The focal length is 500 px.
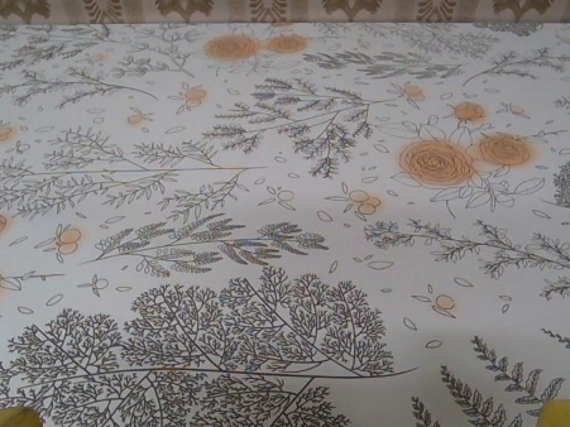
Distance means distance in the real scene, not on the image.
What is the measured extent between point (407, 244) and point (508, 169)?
0.270 feet

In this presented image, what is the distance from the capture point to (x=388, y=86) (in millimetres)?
328

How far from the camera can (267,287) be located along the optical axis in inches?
8.41

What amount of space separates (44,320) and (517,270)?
205 millimetres

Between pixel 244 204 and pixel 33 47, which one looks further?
pixel 33 47

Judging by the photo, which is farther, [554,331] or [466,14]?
[466,14]

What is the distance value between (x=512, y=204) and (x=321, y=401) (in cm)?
14.3

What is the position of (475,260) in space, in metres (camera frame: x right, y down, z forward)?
(0.086, 0.022, 0.222)

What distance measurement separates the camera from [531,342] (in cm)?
19.2

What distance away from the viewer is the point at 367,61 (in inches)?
13.82

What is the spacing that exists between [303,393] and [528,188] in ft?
0.532

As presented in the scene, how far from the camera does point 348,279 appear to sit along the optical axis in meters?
0.216

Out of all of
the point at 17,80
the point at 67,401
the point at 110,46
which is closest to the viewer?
the point at 67,401

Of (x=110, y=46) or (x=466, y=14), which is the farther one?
(x=466, y=14)

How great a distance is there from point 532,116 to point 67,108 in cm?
28.9

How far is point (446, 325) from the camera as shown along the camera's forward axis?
0.650 feet

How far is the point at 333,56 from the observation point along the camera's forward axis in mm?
356

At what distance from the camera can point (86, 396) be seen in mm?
179

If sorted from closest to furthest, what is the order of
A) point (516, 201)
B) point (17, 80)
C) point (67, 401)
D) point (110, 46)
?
point (67, 401) < point (516, 201) < point (17, 80) < point (110, 46)

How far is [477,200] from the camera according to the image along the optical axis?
0.250 meters

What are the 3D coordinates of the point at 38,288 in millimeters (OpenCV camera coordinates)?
(-109, 33, 215)

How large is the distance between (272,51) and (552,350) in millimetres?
270

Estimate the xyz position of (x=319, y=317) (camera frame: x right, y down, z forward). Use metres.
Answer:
(0.014, 0.043, 0.202)
